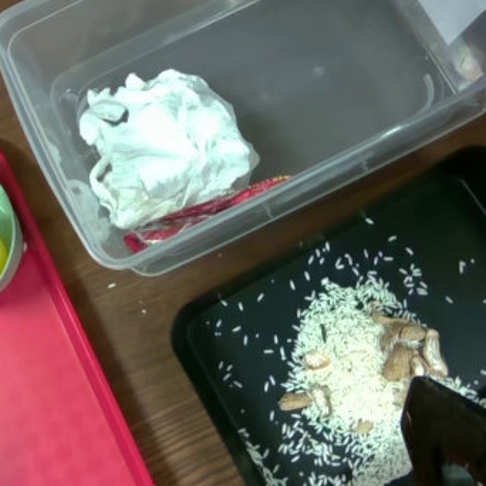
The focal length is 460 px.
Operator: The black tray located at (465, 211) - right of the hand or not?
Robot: Yes
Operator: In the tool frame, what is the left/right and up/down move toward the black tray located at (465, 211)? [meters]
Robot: Right 0.22 m / down 0.06 m
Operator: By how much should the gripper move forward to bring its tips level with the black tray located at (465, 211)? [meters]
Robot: 0.26 m
